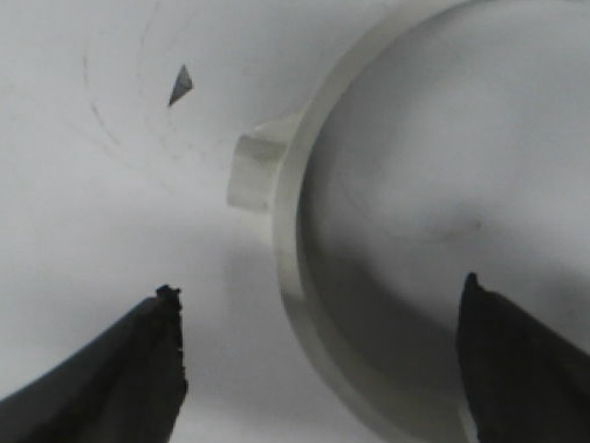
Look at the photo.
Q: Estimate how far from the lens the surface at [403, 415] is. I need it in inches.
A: 6 inches
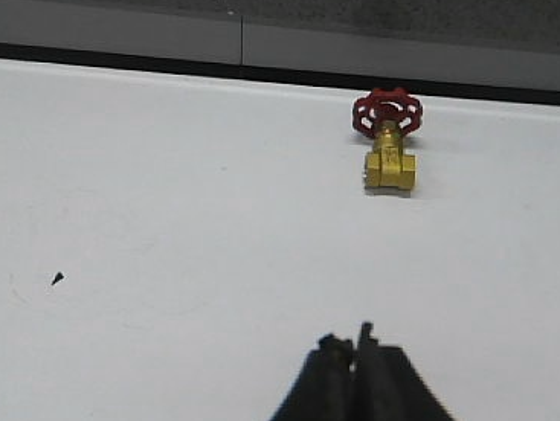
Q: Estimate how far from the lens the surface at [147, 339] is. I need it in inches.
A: 16 inches
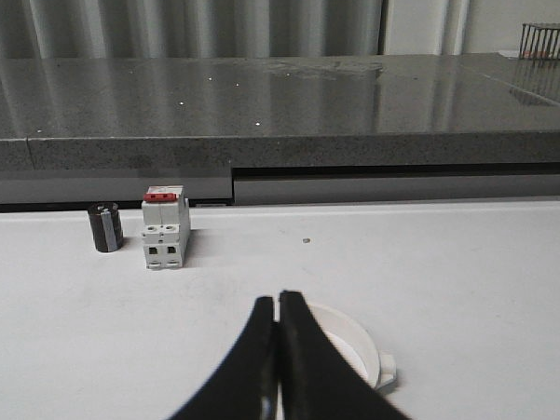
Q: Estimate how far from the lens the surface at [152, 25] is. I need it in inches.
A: 40 inches
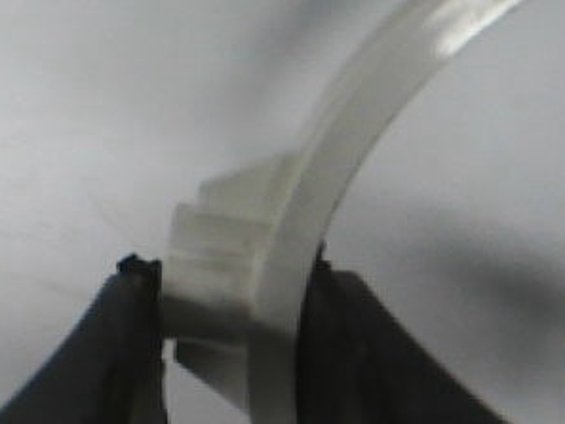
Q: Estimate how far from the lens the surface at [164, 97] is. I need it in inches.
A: 7 inches
